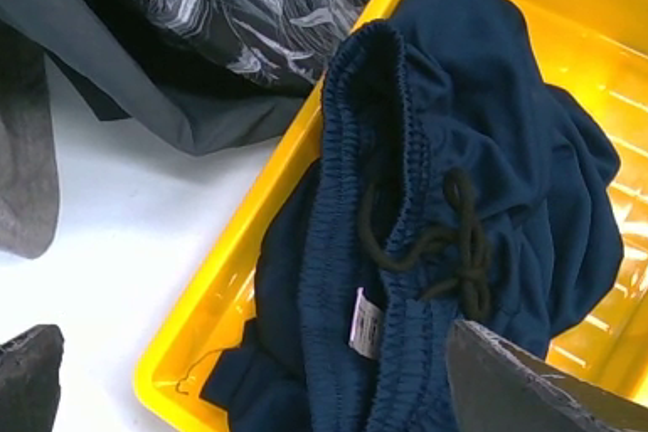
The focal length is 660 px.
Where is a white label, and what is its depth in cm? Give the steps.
Location: (366, 331)
Edge pixels: (361, 355), (371, 302)
Span in pixels = sqrt((371 - 361)^2 + (355 - 302)^2) = 54 px
Actual span ≈ 2.8 cm
Depth = focal length * actual span / span in pixels = 660 * 2.8 / 54 = 34.2 cm
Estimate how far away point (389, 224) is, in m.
0.340
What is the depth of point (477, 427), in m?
0.129
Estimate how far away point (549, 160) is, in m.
0.374
